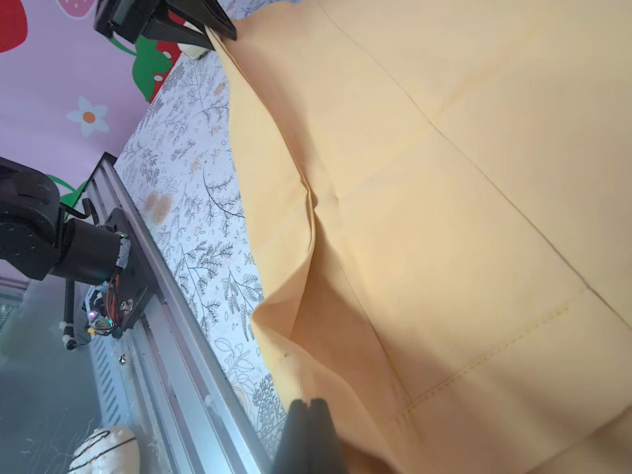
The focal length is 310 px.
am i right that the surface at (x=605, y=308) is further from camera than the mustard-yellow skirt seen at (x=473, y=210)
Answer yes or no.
No
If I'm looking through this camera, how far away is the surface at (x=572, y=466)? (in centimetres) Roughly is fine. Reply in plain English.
The surface at (x=572, y=466) appears at a camera distance of 12cm.
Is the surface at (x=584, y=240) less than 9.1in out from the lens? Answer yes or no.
Yes
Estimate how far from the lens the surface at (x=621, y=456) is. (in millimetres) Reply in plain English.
From where the picture was taken, the surface at (x=621, y=456) is about 111mm away.
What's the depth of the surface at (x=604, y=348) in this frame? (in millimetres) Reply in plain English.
Seen from the camera, the surface at (x=604, y=348) lies at a depth of 115mm.
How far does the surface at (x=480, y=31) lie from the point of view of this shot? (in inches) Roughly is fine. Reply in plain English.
The depth of the surface at (x=480, y=31) is 7in.
